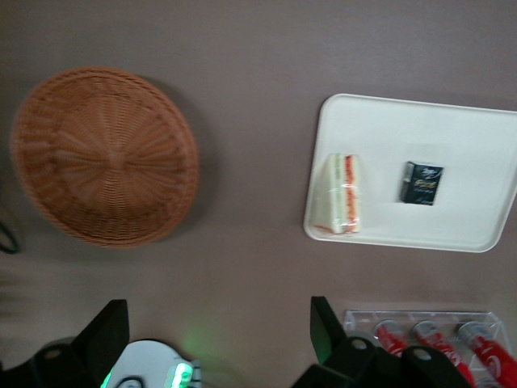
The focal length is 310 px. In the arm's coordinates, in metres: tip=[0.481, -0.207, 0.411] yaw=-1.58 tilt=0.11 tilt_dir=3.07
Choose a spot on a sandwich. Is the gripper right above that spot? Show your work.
Sandwich: at (342, 194)
Going straight down, the gripper lands at: (253, 164)
Error right in the picture: about 0.152 m
Error up in the picture: about -0.046 m
Picture right, in the arm's axes = (cos(yaw), sin(yaw)) = (cos(-1.58), sin(-1.58)) = (-0.009, -1.000)
Picture up, in the arm's axes = (-sin(yaw), cos(yaw)) = (1.000, -0.009)
Move = error right * picture right + error up * picture up = 0.152 * (-0.009, -1.000) + (-0.046) * (1.000, -0.009) = (-0.047, -0.152) m
New position = tip + move = (0.481, -0.207) + (-0.047, -0.152) = (0.434, -0.359) m
Distance to move = sqrt((-0.047)^2 + (-0.152)^2) = 0.159 m
Lined up (within 0.02 m)? 0.159 >= 0.02, so no
